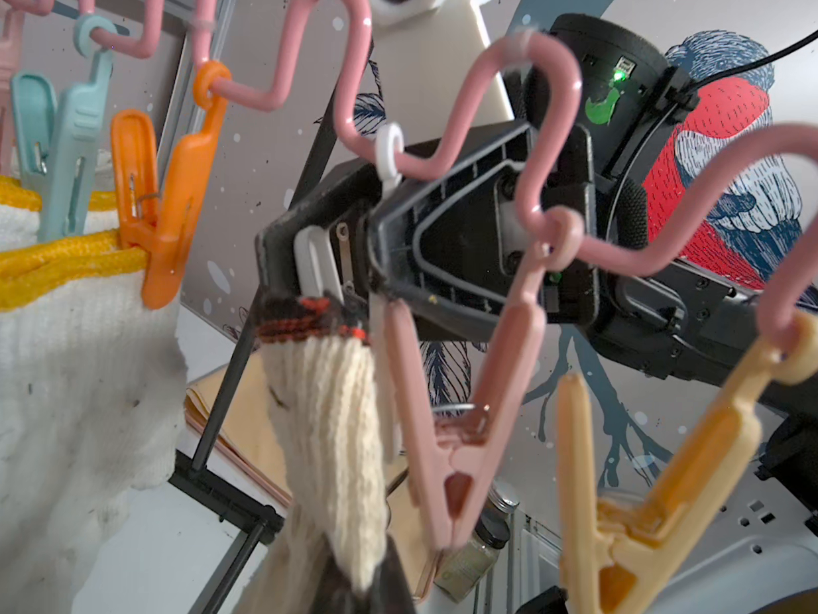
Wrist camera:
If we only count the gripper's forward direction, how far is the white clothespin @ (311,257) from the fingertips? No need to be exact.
4 cm.

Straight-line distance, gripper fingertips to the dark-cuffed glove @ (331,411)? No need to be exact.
4 cm.

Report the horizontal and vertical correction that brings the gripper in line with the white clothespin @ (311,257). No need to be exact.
Left 1 cm / up 5 cm.

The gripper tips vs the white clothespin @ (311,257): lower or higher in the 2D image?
Lower.

